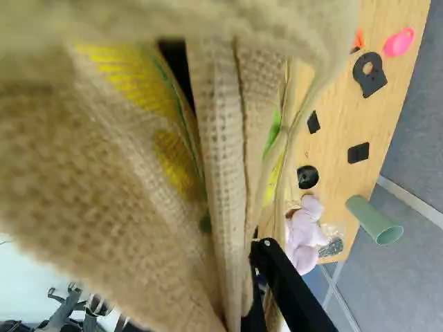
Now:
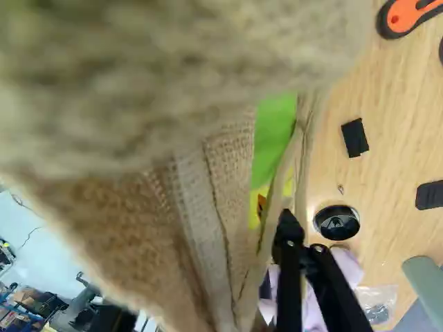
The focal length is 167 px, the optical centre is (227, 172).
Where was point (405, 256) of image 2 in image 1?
[346, 198]
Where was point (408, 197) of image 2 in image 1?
[343, 156]
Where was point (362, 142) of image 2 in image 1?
[316, 124]
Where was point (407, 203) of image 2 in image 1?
[343, 160]
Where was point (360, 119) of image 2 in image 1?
[315, 111]
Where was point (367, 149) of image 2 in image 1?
[319, 128]
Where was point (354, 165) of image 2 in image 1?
[313, 139]
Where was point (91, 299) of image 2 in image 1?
[69, 315]
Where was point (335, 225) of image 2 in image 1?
[304, 179]
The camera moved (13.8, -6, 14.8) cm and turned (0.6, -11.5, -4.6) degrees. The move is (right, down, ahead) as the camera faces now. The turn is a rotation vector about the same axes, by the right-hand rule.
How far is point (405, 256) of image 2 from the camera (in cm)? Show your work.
Match in image 1: (346, 198)
Lens distortion: too large to triangulate
Depth ≈ 38.9 cm
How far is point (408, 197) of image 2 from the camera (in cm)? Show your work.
Match in image 1: (343, 156)
Lens distortion: too large to triangulate
Depth ≈ 31.7 cm
